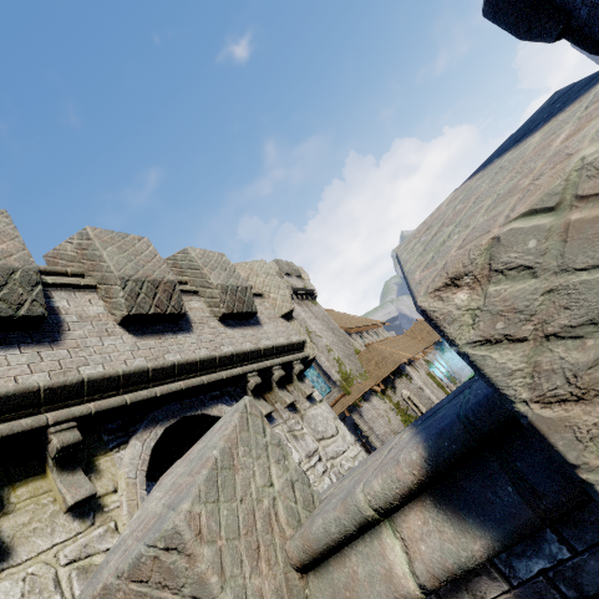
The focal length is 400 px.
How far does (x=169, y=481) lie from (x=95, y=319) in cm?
354

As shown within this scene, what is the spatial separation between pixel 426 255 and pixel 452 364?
49.2m

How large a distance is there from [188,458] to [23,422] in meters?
2.20

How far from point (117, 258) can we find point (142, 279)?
0.52 m

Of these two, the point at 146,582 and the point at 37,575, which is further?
the point at 37,575

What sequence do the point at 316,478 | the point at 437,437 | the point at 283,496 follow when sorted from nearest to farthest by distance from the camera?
the point at 437,437, the point at 283,496, the point at 316,478

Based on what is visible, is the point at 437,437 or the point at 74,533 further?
the point at 74,533

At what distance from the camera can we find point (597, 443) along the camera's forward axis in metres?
1.34

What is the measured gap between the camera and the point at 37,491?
13.6 ft

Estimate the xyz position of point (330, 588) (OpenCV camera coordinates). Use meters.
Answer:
(0.17, 1.61, 2.28)

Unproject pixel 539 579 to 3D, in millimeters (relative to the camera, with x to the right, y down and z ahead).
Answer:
(1050, 1230, 1851)

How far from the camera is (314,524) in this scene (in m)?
2.38

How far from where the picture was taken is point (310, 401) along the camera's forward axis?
969cm

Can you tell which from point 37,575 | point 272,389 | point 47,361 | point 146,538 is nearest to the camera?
point 146,538

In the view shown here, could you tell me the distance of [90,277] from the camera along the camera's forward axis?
6353mm

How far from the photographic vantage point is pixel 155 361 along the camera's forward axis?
20.0ft

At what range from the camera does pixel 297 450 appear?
7921 millimetres

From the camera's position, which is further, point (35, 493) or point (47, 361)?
point (47, 361)

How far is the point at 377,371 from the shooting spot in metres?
36.0

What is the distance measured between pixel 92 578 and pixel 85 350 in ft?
10.5

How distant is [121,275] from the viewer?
6159 mm

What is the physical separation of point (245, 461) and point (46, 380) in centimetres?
313

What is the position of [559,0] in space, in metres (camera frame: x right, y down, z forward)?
(5.08, -5.87, 7.93)
